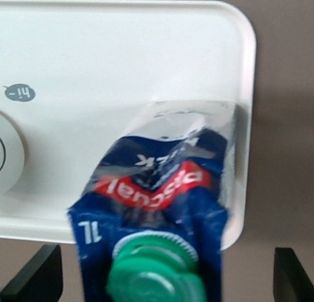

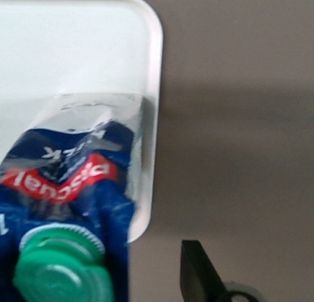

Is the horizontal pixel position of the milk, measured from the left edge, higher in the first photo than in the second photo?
Yes.

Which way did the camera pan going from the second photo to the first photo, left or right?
Left.

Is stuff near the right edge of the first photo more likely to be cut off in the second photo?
No.

